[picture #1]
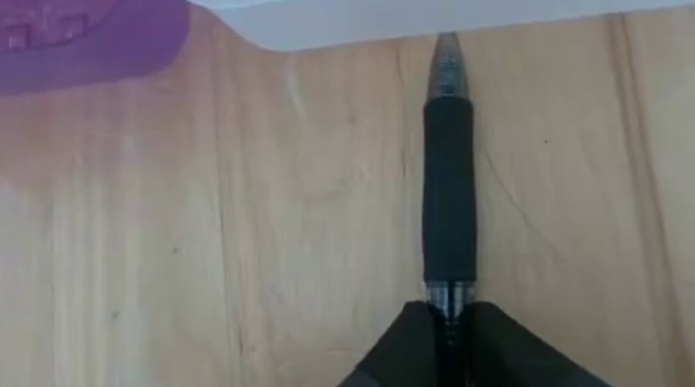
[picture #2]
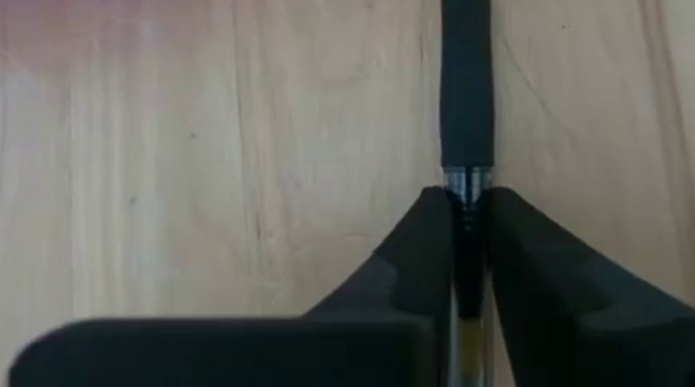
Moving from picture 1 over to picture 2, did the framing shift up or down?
Down

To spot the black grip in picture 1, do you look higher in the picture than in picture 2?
No

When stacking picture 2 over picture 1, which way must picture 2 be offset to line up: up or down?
Down

